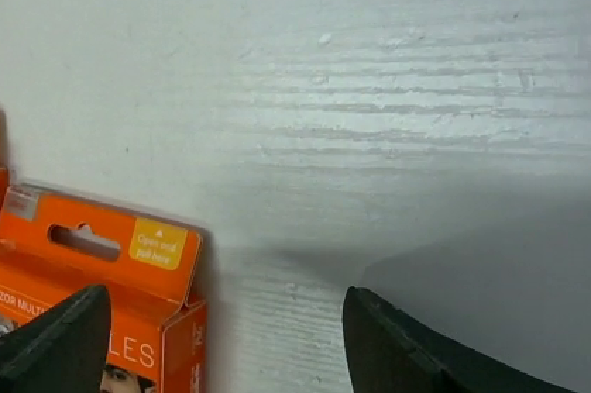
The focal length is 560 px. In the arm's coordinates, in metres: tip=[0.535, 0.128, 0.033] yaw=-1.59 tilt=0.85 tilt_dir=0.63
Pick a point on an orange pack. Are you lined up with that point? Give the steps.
Orange pack: pixel (58, 242)
Spot straight below the gripper: (258, 268)
Error right in the image ≈ -0.080 m
Error up in the image ≈ -0.003 m
Image right, in the arm's axes = (cos(yaw), sin(yaw)) = (cos(-1.59), sin(-1.59)) = (-0.019, -1.000)
Image up, in the arm's axes = (-sin(yaw), cos(yaw)) = (1.000, -0.019)
Move = error right × image right + error up × image up = -0.080 × (-0.019, -1.000) + (-0.003) × (1.000, -0.019) = (-0.001, 0.080) m
New position = tip + move = (0.535, 0.128) + (-0.001, 0.080) = (0.534, 0.208) m
Length of the move = √((-0.001)² + 0.080²) = 0.080 m
Lined up (within 0.02 m)? 0.080 ≥ 0.02, so no
